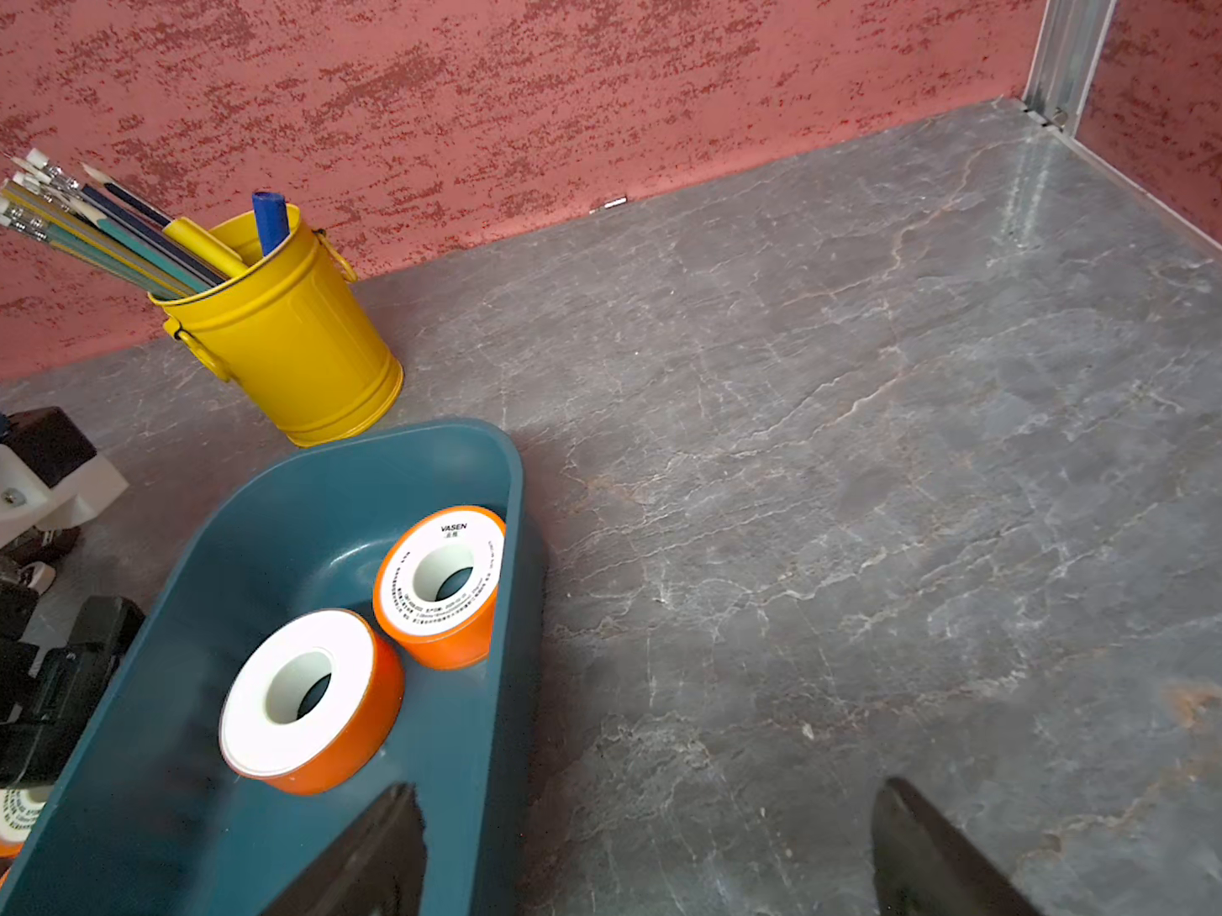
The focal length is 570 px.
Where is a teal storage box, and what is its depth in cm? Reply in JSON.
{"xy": [170, 845], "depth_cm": 22.7}
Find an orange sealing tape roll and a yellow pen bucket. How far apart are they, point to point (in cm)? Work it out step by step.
Orange sealing tape roll: at (444, 628), depth ~ 24.9 cm
Yellow pen bucket: at (276, 330), depth ~ 33.2 cm
Gap in the image plane ~ 19.2 cm
Depth gap = 33.2 - 24.9 = 8.3 cm
Straight-line distance = sqrt(gap in the image plane**2 + depth gap**2) = sqrt(19.2**2 + 8.3**2) = 20.9 cm
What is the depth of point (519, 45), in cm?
44.5
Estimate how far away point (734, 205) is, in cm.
45.5
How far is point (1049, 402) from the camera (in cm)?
28.0
